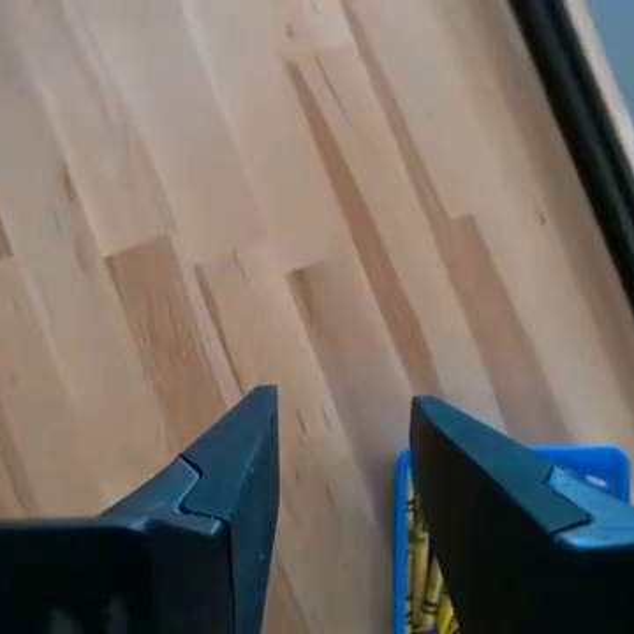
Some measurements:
Where does the blue basket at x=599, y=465 sit, left or right, with respect to the gripper?
right
How far forward, along the gripper's axis, is the blue basket from the tips of the jaws? Measure in mm.
140
As the gripper's camera sees it, which way, up or down, to aim at the blue basket?
down
